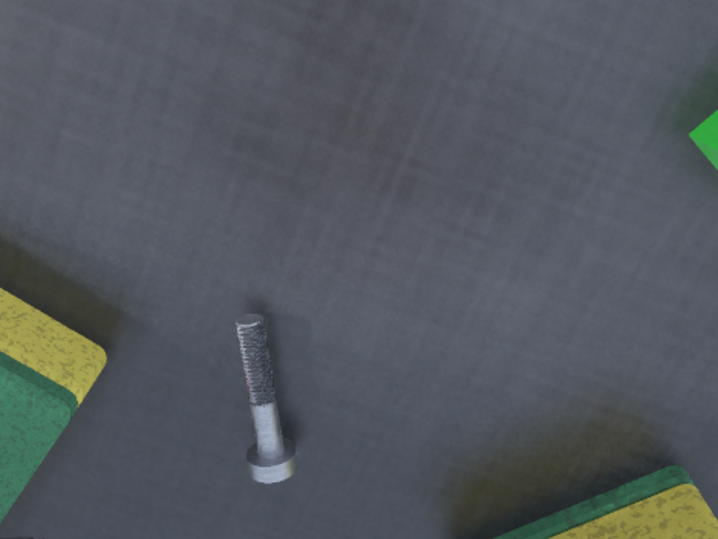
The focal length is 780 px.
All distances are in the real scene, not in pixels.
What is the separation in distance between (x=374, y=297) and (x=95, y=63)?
0.240 ft

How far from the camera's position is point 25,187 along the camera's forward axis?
0.522ft

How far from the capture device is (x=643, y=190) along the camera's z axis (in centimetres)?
15.9

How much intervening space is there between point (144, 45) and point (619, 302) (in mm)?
111

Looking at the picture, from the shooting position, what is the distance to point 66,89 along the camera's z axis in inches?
5.97

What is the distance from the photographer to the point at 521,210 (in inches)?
6.32

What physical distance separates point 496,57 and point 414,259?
4.4 cm

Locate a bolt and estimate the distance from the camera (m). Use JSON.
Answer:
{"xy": [262, 391], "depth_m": 0.167}

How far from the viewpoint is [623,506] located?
181mm

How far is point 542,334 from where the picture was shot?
0.17 metres

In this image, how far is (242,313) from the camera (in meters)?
0.17

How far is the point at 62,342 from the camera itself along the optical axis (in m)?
0.16

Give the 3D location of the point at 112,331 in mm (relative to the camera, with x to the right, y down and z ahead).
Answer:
(-54, 14, 171)

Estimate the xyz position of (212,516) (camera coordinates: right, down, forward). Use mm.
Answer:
(-35, 60, 190)

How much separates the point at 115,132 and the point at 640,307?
0.12 m
